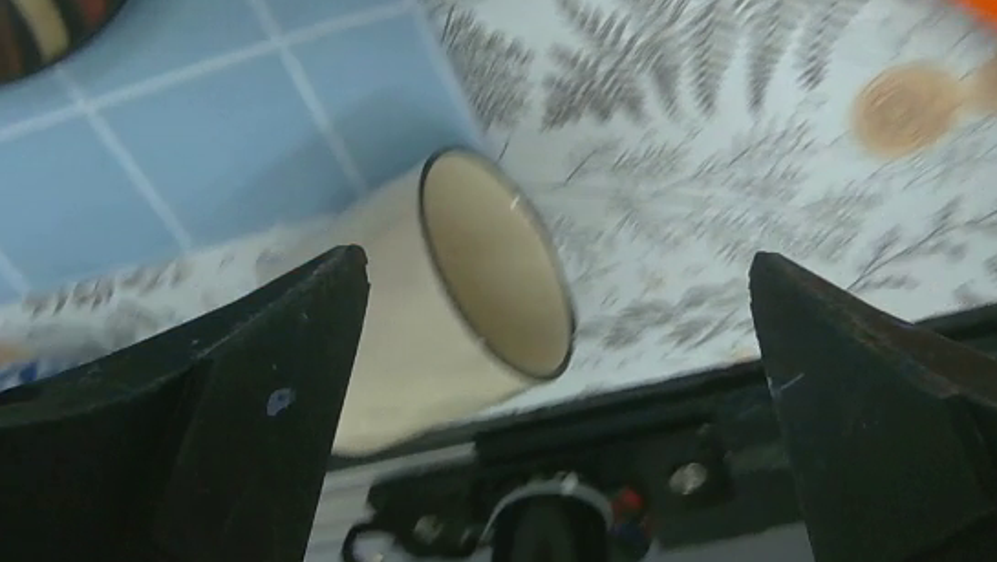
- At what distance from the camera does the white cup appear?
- 24.6cm.
